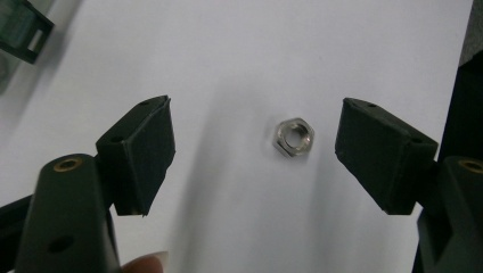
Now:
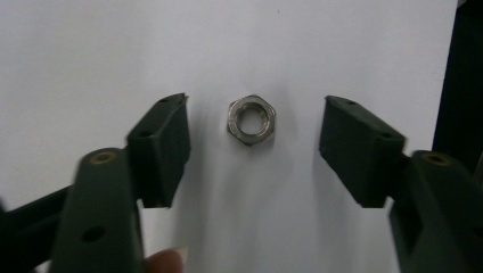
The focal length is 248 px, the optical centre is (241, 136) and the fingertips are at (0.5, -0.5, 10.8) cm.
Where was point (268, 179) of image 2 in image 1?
[302, 184]
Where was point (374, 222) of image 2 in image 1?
[401, 229]
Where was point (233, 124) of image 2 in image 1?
[282, 138]
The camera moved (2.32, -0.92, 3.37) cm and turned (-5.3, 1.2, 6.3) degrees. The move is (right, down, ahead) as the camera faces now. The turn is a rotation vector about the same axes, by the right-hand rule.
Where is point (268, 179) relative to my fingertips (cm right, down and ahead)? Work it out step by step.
In image 1: (302, 184)
Lens distortion: small
With the camera's turn undone = (302, 184) rotated by (5.3, -1.2, -6.3) degrees = (299, 154)
Disparity in x = 299 - 268 = 31 px
Pixels from centre = 299 - 241 = 58 px
Depth = (focal length × move right - pixels from centre × move ahead) / disparity = (248 × 2.32 - 58 × 3.37) / 31 = (575.36 - 195.46) / 31 = 379.9 / 31 = 12.3 cm
Right of the camera = (x - centre x) × depth / focal length = (268 - 241) × 12.3 / 248 = 1.3 cm
Down from the camera = (y - centre y) × depth / focal length = (179 - 136) × 12.3 / 248 = 2.1 cm
Offset = (right, down, depth) - fingertips = (1.3, 2.1, 12.3) - (0.5, -0.5, 10.8) = (0.8, 2.6, 1.5) cm
Between the fingers? no
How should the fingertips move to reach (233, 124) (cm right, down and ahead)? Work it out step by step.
In image 1: (282, 138)
Lens distortion: small
With the camera's turn undone = (282, 138) rotated by (5.3, -1.2, -6.3) degrees = (276, 111)
Disparity in x = 276 - 233 = 43 px
Pixels from centre = 276 - 241 = 35 px
Depth = (focal length × move right - pixels from centre × move ahead) / disparity = (248 × 2.32 - 35 × 3.37) / 43 = (575.36 - 117.95) / 43 = 457.41 / 43 = 10.6 cm
Right of the camera = (x - centre x) × depth / focal length = (233 - 241) × 10.6 / 248 = -0.3 cm
Down from the camera = (y - centre y) × depth / focal length = (124 - 136) × 10.6 / 248 = -0.5 cm
Offset = (right, down, depth) - fingertips = (-0.3, -0.5, 10.6) - (0.5, -0.5, 10.8) = (-0.8, 0.0, -0.2) cm
Between the fingers? yes
